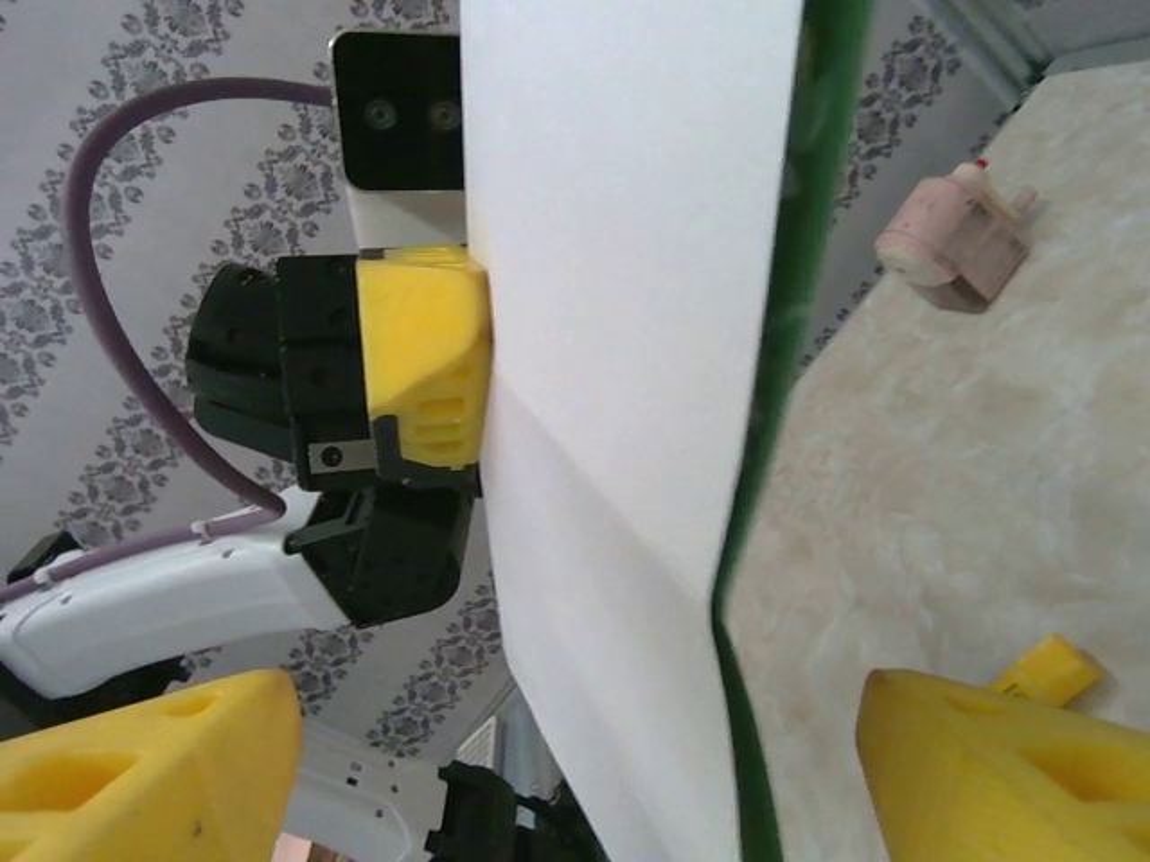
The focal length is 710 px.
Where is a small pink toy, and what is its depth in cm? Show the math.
Location: (953, 241)
Opposite edges: (911, 193), (1015, 270)
Apparent span = √((1015 - 911)² + (270 - 193)²) = 129 px
Actual span ≈ 9.4 cm
Distance = focal length · actual span / apparent span = 710 · 9.4 / 129 = 51.7 cm
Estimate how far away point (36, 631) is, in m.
0.34
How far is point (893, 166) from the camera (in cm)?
69.5
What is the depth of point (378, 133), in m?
0.20
